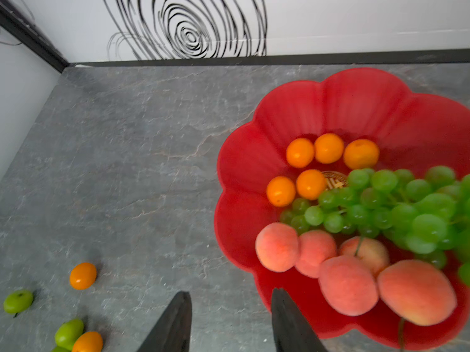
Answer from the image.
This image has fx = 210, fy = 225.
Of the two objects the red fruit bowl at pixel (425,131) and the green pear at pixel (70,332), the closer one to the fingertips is the red fruit bowl.
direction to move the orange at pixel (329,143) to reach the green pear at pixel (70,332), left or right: left
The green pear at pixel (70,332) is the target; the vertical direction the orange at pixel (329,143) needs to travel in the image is down.
